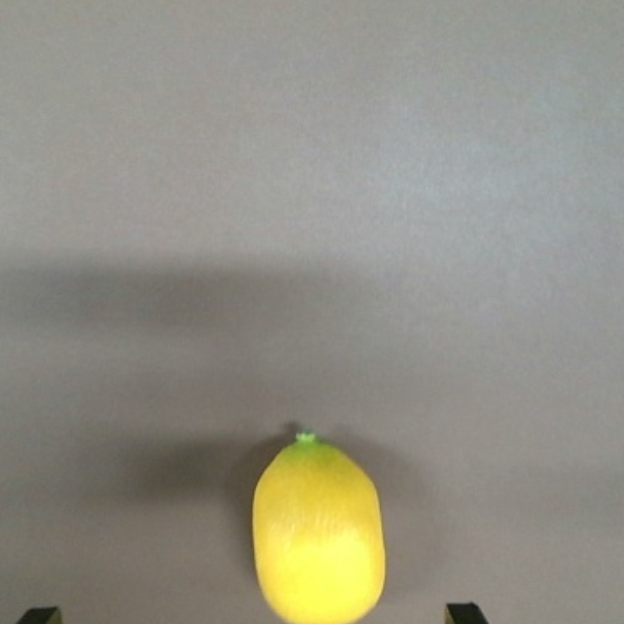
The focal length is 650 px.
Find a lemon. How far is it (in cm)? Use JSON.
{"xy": [318, 534], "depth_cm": 26.3}
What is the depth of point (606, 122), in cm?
28.3
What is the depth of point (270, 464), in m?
0.321
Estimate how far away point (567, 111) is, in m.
0.282
